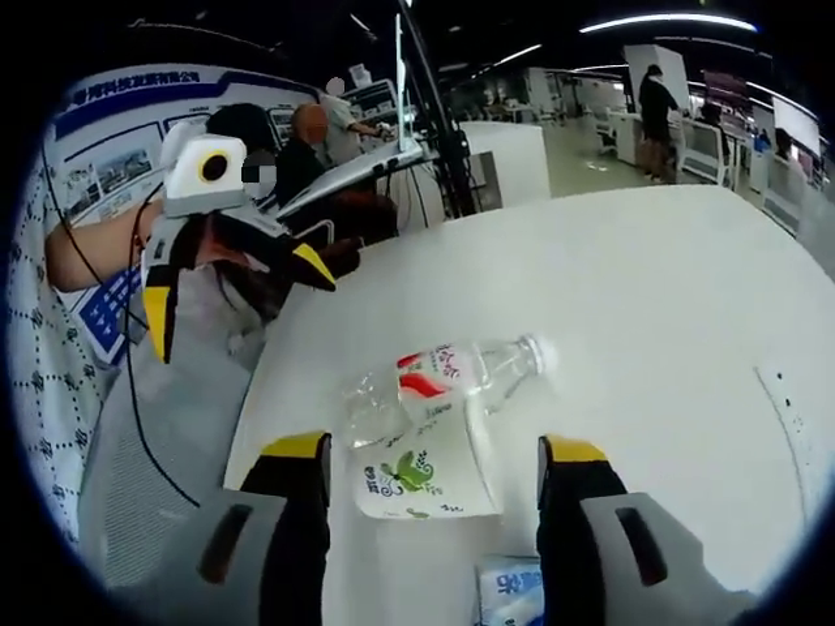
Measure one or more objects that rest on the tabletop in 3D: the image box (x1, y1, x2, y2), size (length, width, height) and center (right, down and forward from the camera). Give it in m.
white paper cup: [350, 399, 500, 519], [0.083, 0.056, 0.068], [0.005, 0.101, 0.146] m

